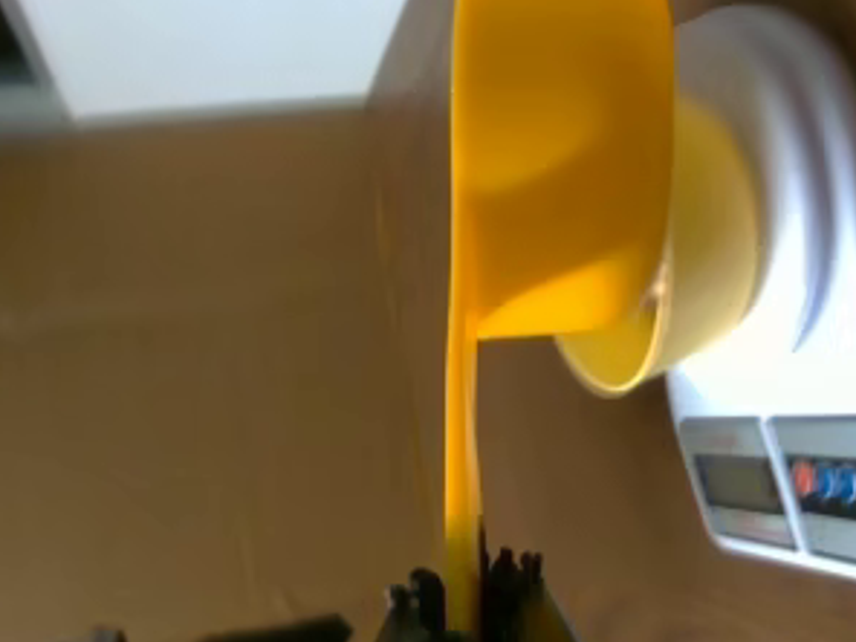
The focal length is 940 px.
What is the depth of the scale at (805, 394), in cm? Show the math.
True size ≈ 21.3 cm
Edge pixels: (715, 13), (844, 577)
Size in pixels = sqrt((844 - 715)^2 + (577 - 13)^2) = 579 px
Distance = focal length * true size / size in pixels = 940 * 21.3 / 579 = 34.6 cm
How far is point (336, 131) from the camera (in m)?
1.159
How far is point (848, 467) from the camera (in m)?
0.326
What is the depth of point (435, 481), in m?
1.106
